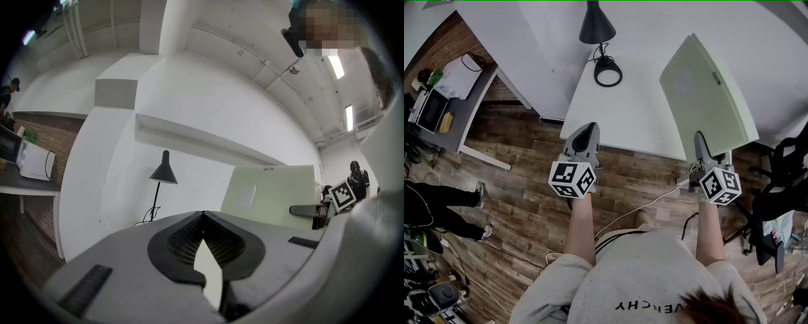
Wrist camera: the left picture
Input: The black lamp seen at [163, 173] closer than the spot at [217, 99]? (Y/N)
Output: Y
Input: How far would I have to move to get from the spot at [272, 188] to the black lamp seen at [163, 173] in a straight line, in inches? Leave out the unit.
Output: 17.6
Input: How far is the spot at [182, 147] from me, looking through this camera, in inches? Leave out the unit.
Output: 31.8
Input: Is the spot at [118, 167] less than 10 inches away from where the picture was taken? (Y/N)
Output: N
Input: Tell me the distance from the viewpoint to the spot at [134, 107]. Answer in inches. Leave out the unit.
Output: 21.5
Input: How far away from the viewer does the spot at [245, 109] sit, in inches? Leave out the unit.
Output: 40.1
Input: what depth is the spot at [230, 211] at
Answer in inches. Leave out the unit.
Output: 14.3
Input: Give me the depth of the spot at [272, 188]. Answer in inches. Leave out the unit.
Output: 11.4
